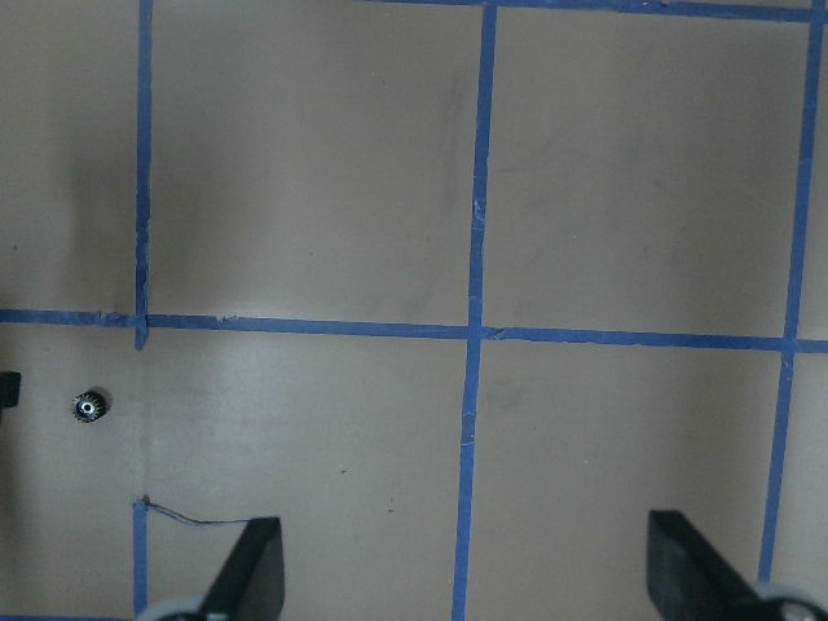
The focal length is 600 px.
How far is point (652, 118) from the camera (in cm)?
43.5
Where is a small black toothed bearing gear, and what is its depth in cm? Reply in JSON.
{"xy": [91, 404], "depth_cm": 44.3}
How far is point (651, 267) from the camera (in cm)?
44.5
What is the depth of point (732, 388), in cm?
45.5
